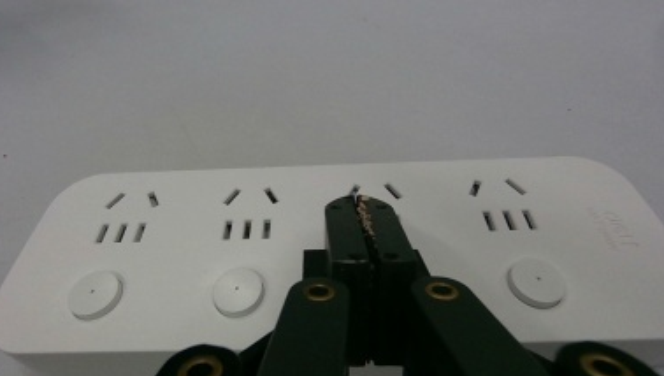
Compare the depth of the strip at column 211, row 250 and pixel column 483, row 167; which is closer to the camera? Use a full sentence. Measured from the camera, the closer of the strip at column 211, row 250 and pixel column 483, row 167 is the strip at column 211, row 250.
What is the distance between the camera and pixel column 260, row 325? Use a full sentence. Measured from the camera, pixel column 260, row 325 is 9.8 cm away.
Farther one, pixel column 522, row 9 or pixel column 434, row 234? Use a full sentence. Of pixel column 522, row 9 and pixel column 434, row 234, the camera is farther from pixel column 522, row 9.
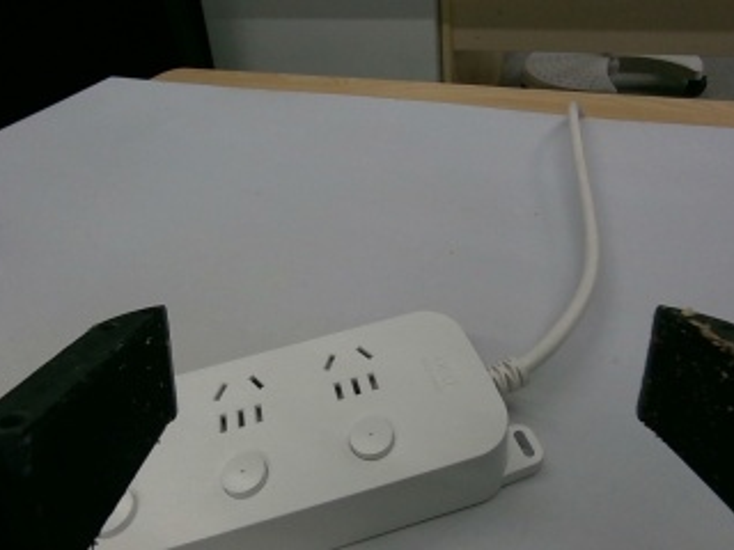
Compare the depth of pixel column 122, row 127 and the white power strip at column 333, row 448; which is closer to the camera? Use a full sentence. Measured from the camera, the closer of pixel column 122, row 127 and the white power strip at column 333, row 448 is the white power strip at column 333, row 448.
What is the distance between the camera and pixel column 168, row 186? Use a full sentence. Measured from the camera, pixel column 168, row 186 is 38.2 cm away.
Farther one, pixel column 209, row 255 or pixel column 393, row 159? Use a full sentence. Of pixel column 209, row 255 and pixel column 393, row 159, the camera is farther from pixel column 393, row 159.
